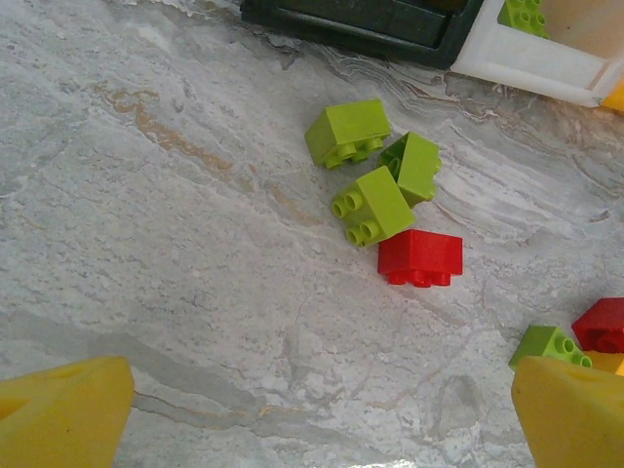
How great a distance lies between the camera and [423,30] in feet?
0.664

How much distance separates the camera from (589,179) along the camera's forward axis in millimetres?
283

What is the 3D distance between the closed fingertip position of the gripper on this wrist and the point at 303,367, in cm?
9.8

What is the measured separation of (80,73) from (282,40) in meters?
0.105

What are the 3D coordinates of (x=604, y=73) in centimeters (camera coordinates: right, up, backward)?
(18.4, 10.3, -24.2)

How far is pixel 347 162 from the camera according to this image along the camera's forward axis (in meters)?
0.215

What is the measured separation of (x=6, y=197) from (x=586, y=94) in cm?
32.9

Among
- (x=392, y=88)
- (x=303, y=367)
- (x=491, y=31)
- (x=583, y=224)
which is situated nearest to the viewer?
(x=303, y=367)

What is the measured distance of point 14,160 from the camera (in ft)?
0.527

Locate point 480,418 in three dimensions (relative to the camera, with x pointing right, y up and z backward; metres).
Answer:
(0.092, -0.104, -0.214)

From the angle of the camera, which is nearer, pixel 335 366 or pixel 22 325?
pixel 22 325

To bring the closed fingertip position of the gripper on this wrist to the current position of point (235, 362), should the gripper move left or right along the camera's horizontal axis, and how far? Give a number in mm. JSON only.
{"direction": "left", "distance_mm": 39}

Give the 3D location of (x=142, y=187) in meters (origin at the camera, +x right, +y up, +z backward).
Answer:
(-0.080, 0.022, -0.176)

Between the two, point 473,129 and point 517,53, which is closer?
point 517,53

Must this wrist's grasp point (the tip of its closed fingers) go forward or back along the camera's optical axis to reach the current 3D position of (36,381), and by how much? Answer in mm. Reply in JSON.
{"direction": "back", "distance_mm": 18}

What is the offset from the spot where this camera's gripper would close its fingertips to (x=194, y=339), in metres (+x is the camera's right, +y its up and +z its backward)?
(-0.056, -0.012, -0.079)

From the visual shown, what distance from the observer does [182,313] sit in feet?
0.564

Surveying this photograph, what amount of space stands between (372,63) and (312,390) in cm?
19.1

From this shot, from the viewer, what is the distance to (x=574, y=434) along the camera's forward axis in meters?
0.072

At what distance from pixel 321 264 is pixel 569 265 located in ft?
0.597

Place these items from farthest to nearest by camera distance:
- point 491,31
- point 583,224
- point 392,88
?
1. point 583,224
2. point 392,88
3. point 491,31

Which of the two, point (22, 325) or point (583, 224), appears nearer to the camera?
point (22, 325)

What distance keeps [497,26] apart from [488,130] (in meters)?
0.068

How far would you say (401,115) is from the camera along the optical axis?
0.235m

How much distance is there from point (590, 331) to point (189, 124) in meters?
0.270

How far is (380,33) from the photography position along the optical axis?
0.199 metres

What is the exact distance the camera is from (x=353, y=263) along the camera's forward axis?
205 millimetres
